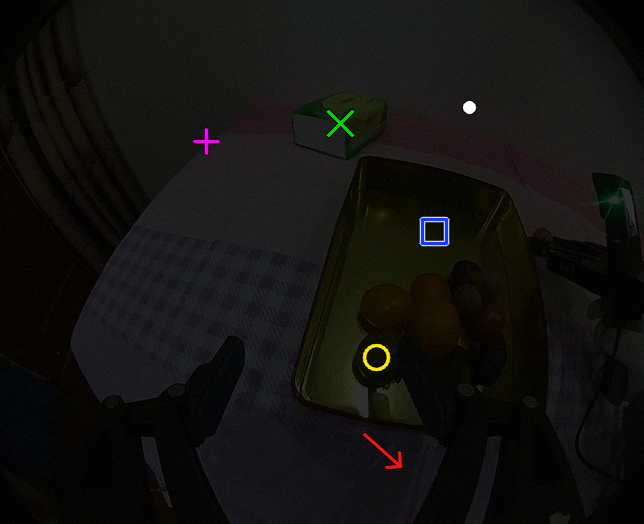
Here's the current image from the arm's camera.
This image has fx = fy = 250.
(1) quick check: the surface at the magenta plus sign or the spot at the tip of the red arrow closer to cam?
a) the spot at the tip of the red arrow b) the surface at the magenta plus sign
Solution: a) the spot at the tip of the red arrow
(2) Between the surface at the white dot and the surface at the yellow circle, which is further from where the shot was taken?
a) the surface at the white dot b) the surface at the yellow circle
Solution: a) the surface at the white dot
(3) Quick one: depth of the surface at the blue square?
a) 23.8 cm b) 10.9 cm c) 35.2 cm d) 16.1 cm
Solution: a) 23.8 cm
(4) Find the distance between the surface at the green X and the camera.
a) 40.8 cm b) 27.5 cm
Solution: b) 27.5 cm
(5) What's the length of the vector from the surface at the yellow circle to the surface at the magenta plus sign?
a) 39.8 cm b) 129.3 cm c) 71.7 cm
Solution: c) 71.7 cm
